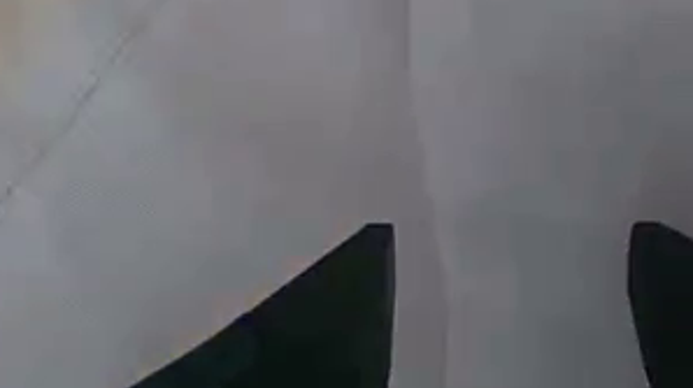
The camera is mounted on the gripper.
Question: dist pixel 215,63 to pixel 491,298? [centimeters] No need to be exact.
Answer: approx 7 centimeters

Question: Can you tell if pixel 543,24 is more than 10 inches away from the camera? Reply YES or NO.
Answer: NO

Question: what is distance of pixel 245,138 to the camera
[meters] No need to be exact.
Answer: Looks like 0.14 meters.

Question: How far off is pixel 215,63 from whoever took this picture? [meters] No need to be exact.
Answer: Close to 0.14 meters.

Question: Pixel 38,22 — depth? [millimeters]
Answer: 151 millimeters.

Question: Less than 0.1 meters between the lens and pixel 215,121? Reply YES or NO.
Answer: NO

